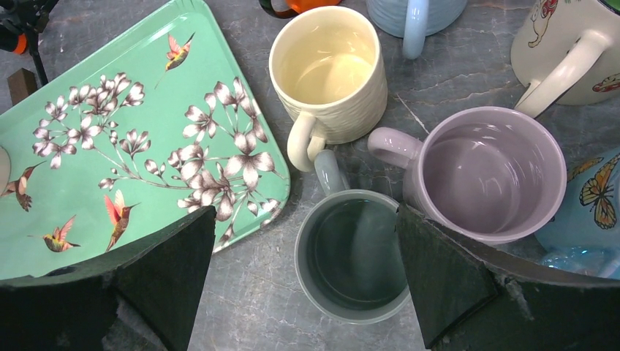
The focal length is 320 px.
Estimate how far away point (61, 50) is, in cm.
44.5
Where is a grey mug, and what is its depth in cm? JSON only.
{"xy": [349, 270], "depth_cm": 29.6}
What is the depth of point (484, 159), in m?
0.285
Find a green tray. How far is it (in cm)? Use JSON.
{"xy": [171, 144], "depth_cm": 36.5}
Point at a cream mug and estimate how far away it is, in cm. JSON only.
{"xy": [571, 25], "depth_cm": 21.0}
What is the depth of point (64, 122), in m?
0.412
